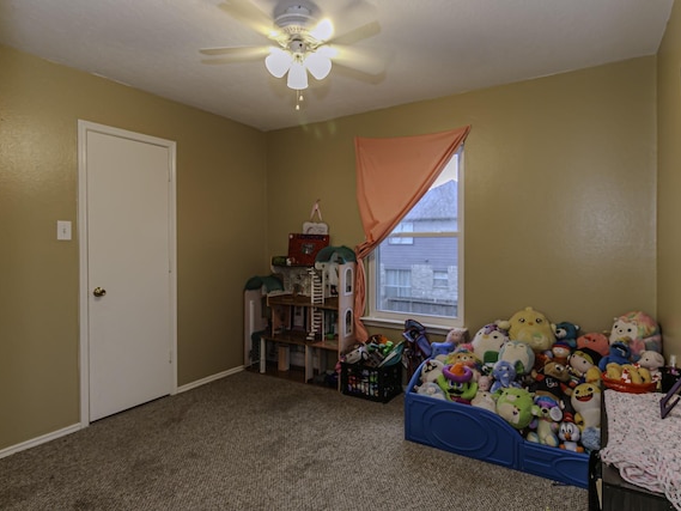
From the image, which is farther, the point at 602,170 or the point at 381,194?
the point at 381,194

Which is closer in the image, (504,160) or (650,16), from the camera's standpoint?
(650,16)

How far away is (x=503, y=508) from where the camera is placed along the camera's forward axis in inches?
74.8

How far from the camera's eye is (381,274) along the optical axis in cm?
367

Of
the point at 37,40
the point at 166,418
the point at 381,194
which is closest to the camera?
the point at 37,40

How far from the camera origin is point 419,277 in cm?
347

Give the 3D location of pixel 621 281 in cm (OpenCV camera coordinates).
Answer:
(182, 17, 258)

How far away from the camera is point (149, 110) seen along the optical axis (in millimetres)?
3196

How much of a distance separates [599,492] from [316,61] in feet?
7.05

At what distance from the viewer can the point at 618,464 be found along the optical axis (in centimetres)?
113

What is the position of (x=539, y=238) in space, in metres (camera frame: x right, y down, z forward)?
(1.41, -0.12, 2.85)

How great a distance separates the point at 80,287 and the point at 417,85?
2742 mm

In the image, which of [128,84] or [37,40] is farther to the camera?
[128,84]

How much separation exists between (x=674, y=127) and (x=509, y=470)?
77.1 inches

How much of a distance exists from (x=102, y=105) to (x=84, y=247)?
990 millimetres

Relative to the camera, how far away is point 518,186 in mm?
2922

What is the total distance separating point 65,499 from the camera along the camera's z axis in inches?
80.9

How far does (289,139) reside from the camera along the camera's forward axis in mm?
4104

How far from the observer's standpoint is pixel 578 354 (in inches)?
97.2

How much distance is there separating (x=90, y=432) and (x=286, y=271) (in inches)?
79.5

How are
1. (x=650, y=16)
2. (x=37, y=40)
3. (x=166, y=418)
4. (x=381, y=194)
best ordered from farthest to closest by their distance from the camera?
(x=381, y=194) > (x=166, y=418) > (x=37, y=40) > (x=650, y=16)

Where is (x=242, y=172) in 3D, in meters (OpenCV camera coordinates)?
(-0.95, -0.80, 4.01)

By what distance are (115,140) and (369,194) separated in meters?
1.96
